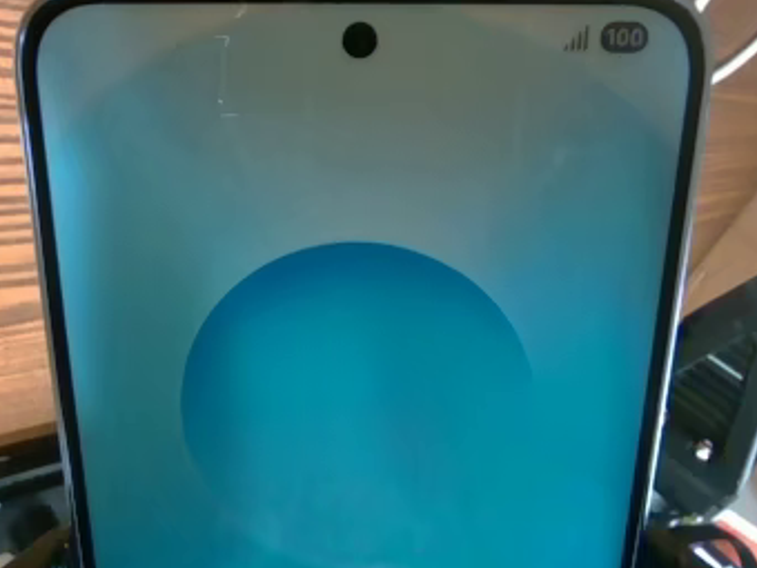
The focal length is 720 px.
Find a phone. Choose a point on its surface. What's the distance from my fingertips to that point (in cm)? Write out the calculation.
Where the fingertips would meet: pixel (348, 564), depth ≈ 9.5 cm
Phone: pixel (361, 170), depth ≈ 7.9 cm
Ahead = object depth - fingertip depth = 7.9 - 9.5 = -1.6 cm
Right of the fingertips ≈ 0.2 cm
Down from the fingertips ≈ -4.9 cm
Straight-line distance = √(ahead² + right² + down²) = √((-1.6)² + 0.2² + (-4.9)²) = 5.2 cm
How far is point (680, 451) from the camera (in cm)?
29.6
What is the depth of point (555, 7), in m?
0.073
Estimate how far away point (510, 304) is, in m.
0.083
